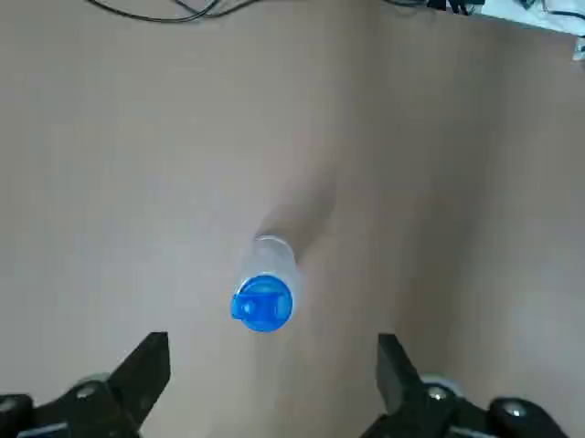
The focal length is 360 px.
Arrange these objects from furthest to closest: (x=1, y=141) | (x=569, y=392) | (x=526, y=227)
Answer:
(x=569, y=392)
(x=526, y=227)
(x=1, y=141)

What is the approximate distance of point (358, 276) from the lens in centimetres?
64.4

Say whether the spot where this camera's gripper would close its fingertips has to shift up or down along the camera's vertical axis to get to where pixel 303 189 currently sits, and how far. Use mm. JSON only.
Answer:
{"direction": "up", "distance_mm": 112}

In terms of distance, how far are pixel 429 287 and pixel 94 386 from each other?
2.099ft

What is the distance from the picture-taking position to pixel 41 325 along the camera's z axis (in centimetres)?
61.3

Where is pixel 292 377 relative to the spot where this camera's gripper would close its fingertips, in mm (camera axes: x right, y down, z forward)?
(4, 234, 500)

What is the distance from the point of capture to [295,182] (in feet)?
2.033

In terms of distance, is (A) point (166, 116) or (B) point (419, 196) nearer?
(A) point (166, 116)

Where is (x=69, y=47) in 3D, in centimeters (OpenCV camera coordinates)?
(-36.5, -28.8, 57.2)

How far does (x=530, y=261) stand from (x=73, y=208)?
830 mm

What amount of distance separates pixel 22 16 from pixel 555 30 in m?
0.895

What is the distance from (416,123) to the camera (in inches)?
24.51

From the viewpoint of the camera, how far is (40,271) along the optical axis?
1.981ft

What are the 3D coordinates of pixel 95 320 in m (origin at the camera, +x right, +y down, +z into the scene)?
(-0.350, 0.171, 0.620)

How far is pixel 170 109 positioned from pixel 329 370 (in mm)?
546

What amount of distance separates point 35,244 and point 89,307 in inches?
5.55

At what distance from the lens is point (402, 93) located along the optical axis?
0.616 metres

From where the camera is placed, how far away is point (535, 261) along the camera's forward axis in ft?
2.180

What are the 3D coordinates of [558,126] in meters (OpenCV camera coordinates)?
(0.480, -0.178, 0.639)

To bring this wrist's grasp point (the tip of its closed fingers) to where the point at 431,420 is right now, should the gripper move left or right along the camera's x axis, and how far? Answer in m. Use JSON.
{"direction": "right", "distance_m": 0.041}

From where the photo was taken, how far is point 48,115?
1.905 ft

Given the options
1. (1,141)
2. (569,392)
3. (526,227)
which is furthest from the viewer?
(569,392)

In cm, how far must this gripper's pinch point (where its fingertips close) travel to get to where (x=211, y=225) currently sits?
48.3

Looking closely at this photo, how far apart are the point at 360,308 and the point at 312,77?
1.378 feet

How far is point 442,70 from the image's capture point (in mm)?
616

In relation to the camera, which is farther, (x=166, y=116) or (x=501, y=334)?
(x=501, y=334)
